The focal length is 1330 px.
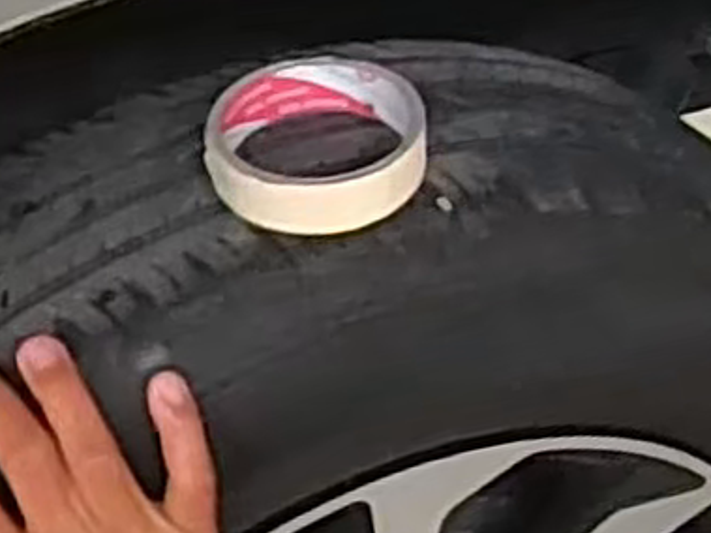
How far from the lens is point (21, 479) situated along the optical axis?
498mm

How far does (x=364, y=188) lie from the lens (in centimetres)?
52.6

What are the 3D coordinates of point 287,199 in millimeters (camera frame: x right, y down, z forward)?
(-26, -26, 526)

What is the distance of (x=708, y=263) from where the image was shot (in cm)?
59.5

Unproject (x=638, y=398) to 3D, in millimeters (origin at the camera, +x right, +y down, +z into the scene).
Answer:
(132, 62, 620)

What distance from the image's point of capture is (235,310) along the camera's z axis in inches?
20.40

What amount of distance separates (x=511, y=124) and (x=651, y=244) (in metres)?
0.081

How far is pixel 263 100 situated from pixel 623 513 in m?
0.284

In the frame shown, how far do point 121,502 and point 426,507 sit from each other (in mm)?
152

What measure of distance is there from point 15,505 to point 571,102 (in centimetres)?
29.6

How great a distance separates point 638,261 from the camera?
1.883 ft

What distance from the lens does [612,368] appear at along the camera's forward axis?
597mm

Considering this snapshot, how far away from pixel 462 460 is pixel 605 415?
0.073m

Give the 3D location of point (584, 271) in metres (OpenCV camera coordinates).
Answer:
(0.098, 0.002, 0.567)

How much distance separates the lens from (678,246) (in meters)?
0.579

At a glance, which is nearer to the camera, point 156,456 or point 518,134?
point 156,456

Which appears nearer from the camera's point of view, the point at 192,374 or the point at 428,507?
the point at 192,374

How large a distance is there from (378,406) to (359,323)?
0.034 metres

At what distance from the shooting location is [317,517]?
0.579m

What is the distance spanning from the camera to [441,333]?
541 millimetres
